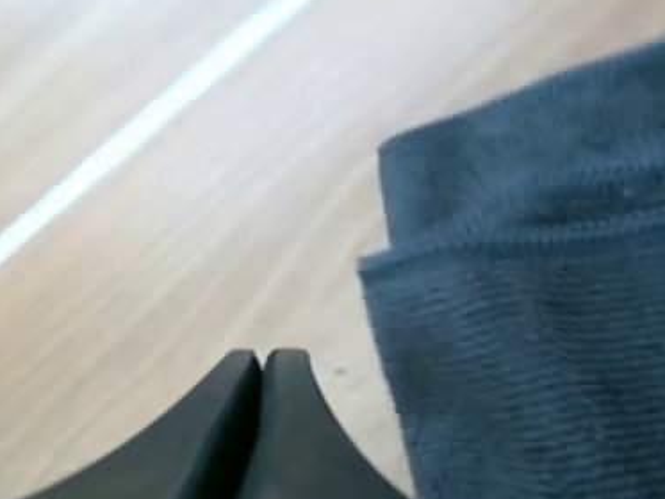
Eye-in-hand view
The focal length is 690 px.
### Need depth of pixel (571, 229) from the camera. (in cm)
Roughly 16.0 cm from the viewpoint.

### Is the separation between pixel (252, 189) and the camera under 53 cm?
yes

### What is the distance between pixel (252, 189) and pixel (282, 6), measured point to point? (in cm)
Close to 6.8 cm.

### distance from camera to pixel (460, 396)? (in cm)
Approximately 16.4 cm.

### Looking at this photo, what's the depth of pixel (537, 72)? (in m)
Close to 0.183 m.

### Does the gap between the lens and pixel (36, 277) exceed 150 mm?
yes

